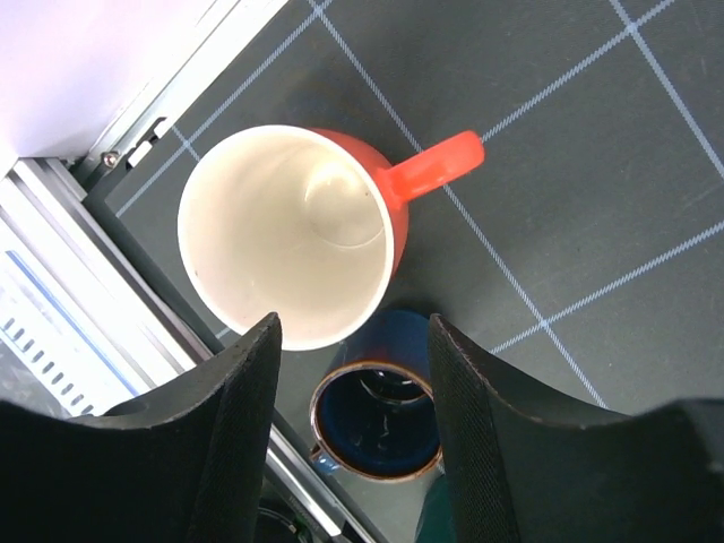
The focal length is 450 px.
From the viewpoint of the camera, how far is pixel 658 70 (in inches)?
8.17

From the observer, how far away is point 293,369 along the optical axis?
29.8 cm

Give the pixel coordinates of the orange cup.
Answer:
(289,231)

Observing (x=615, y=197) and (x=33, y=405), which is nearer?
(x=615, y=197)

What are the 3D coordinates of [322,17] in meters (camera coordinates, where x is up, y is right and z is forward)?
(0.136, -0.021, 0.234)

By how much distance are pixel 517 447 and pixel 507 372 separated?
0.030 metres

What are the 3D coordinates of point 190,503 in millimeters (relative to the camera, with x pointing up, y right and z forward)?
(-37, -28, 70)

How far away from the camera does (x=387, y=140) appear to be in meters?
0.244

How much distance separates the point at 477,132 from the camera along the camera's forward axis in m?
0.233

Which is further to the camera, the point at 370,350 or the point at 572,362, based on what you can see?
the point at 572,362

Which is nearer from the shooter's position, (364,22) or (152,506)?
(152,506)

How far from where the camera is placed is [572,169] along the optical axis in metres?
0.227

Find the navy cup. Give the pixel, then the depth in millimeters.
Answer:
(379, 402), 252 millimeters

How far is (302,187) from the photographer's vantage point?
0.250m

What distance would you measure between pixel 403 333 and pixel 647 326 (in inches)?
5.39

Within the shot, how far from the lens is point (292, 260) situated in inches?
8.77

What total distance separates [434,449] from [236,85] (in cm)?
22.2

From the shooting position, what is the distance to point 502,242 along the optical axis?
24.5 cm

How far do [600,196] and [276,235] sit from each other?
0.167 metres
